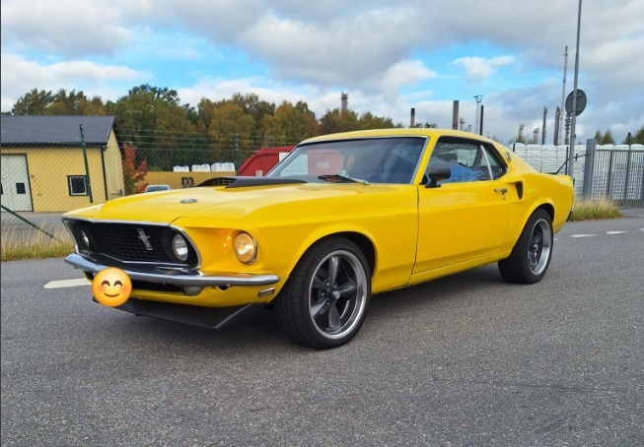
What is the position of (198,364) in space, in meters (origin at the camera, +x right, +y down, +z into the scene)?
(-0.68, 0.78, 2.71)

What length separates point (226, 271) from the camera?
253 cm

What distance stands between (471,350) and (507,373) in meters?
0.36

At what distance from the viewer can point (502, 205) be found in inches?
161

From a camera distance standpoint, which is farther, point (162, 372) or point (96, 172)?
point (96, 172)

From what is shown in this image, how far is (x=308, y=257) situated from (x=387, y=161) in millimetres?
1240

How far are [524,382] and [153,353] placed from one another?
2.04m

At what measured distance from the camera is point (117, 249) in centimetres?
288

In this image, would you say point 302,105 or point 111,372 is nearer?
point 111,372

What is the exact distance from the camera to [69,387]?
7.97 feet

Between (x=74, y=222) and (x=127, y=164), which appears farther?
(x=127, y=164)

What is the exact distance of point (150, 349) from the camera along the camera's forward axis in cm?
295

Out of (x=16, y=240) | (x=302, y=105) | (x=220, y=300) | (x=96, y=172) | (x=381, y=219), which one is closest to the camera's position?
(x=220, y=300)

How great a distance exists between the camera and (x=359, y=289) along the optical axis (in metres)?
3.09

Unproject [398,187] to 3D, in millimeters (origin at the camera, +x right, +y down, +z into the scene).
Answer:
(526, -246, 3365)

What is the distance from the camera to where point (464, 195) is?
3.74 metres

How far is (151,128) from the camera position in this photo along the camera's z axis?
183 ft

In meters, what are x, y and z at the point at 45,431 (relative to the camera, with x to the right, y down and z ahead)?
(-1.13, 0.85, 2.01)

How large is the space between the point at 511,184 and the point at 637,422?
2502 millimetres

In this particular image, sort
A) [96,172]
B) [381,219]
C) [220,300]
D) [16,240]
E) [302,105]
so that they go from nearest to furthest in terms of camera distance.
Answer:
1. [220,300]
2. [381,219]
3. [16,240]
4. [96,172]
5. [302,105]

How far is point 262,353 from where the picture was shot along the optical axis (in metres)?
2.86

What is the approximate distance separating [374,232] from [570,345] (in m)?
1.38

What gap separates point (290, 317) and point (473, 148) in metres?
2.42
